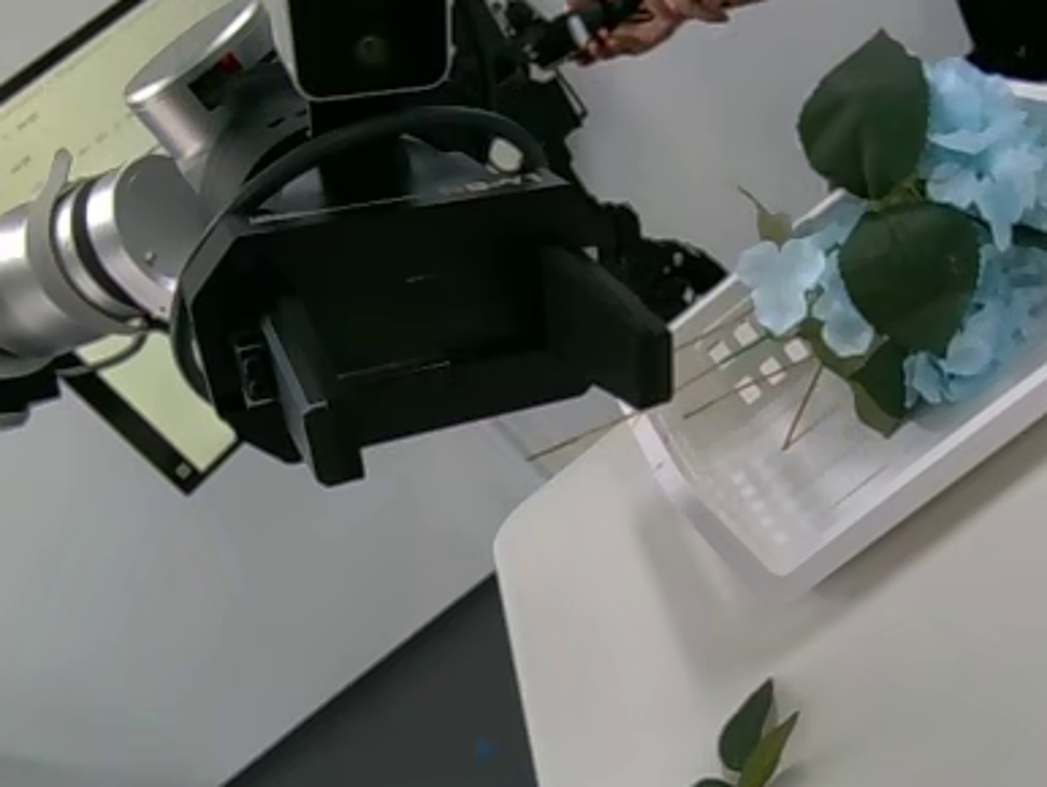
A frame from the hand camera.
Width of the blue flower at [779, 286] greater than 0.1 m? no
what depth is the leaf at [869, 123] at
Reply in plain English. Somewhere near 0.677 m.
